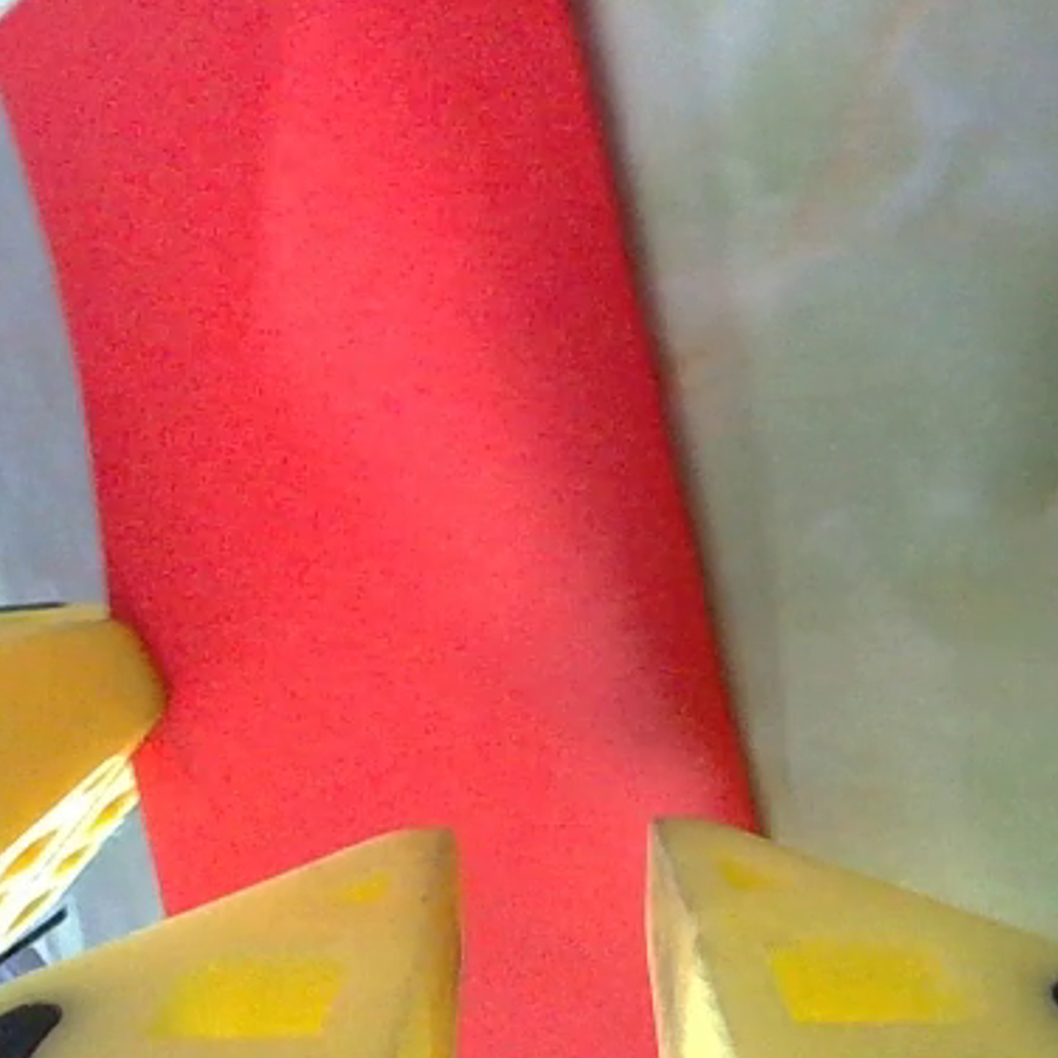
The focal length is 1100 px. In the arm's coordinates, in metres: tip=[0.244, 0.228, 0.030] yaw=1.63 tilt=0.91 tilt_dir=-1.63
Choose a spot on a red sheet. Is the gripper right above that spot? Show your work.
Red sheet: at (294, 83)
Where the gripper would land: (691, 791)
Error right in the picture ≈ -0.051 m
Error up in the picture ≈ 0.063 m
Picture right, in the arm's axes = (cos(yaw), sin(yaw)) = (cos(1.63), sin(1.63)) = (-0.059, 0.998)
Picture up, in the arm's axes = (-sin(yaw), cos(yaw)) = (-0.998, -0.059)
Move = error right · picture right + error up · picture up = -0.051 · (-0.059, 0.998) + 0.063 · (-0.998, -0.059) = (-0.060, -0.055) m
New position = tip + move = (0.244, 0.228) + (-0.060, -0.055) = (0.184, 0.173) m
Length of the move = √((-0.060)² + (-0.055)²) = 0.081 m
Lined up (within 0.02 m)? 0.081 ≥ 0.02, so no
